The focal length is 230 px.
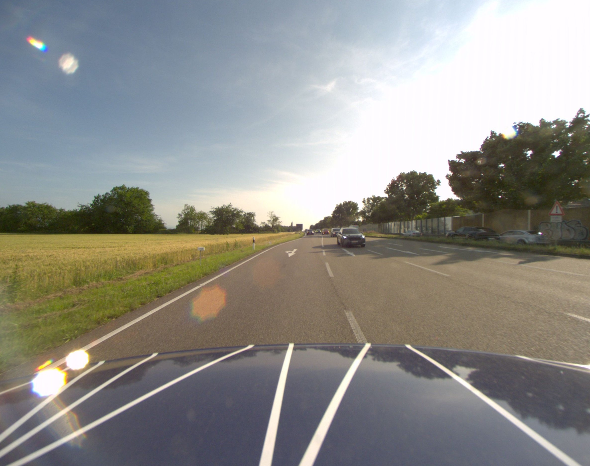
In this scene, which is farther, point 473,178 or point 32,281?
point 473,178

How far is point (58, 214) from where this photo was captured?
3075 inches

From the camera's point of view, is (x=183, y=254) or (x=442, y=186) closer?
(x=183, y=254)

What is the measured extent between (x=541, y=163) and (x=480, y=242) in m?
17.8

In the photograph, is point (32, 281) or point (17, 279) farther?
point (32, 281)

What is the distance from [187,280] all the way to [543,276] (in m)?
11.5

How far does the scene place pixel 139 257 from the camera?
377 inches

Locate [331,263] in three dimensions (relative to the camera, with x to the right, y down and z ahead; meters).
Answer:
(1.72, 1.45, 10.76)

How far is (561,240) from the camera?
1719 centimetres

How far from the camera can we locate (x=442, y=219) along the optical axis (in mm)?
46037

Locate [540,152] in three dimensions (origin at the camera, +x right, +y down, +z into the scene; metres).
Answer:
(25.63, -8.43, 24.01)

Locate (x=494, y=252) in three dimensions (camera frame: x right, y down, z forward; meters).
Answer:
(12.47, 1.19, 14.36)

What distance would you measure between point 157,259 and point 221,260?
3.05 m

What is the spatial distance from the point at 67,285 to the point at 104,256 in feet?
18.6

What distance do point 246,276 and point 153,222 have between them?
8075cm

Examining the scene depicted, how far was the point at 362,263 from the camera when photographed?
10789 mm

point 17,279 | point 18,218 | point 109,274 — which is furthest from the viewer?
point 18,218

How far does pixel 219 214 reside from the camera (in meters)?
59.9

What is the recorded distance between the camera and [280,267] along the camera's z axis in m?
9.90

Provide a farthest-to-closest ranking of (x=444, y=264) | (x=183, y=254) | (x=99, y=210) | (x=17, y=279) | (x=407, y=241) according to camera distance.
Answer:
(x=99, y=210), (x=407, y=241), (x=183, y=254), (x=444, y=264), (x=17, y=279)

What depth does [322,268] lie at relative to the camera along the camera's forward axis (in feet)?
31.1

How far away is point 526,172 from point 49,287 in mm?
38257

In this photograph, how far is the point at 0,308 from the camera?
4452 mm
